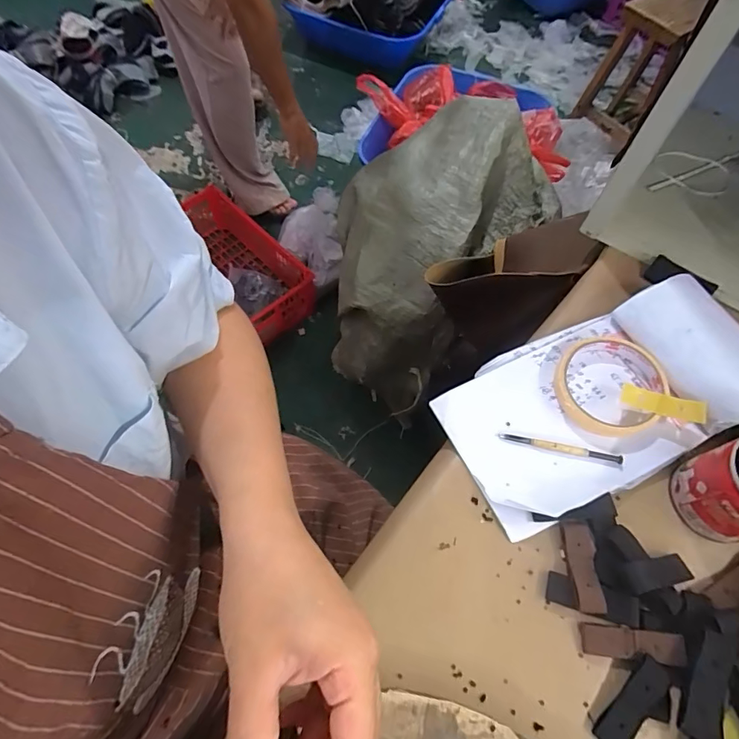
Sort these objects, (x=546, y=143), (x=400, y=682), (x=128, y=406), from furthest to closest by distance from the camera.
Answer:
(x=546, y=143) → (x=400, y=682) → (x=128, y=406)

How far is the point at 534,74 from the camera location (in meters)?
2.002

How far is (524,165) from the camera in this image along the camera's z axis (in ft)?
2.891

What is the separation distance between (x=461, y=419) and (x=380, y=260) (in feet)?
1.812

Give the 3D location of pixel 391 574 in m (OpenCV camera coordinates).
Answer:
(0.016, 0.149, 0.325)

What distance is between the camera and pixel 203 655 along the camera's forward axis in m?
0.314

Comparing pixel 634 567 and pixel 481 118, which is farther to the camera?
pixel 481 118

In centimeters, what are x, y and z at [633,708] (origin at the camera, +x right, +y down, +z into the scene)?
(16.9, 21.7, 28.7)

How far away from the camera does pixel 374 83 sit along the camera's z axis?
1.549m

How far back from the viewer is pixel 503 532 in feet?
1.116

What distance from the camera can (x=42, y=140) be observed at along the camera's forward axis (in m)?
0.181

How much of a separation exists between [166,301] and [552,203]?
2.897 ft

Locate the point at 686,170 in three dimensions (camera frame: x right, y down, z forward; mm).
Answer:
(381, -240, 539)

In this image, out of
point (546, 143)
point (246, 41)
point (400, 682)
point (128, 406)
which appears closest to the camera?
point (128, 406)

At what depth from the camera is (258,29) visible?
820 millimetres

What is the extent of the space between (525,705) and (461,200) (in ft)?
2.549

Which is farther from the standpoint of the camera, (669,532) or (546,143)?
(546,143)

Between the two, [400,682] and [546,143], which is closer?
[400,682]

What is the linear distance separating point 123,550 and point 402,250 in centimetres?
73.6

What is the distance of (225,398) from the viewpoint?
0.291 metres

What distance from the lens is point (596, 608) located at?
1.008 feet

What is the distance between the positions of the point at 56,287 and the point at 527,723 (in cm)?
36.4

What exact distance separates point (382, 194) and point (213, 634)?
2.676 ft
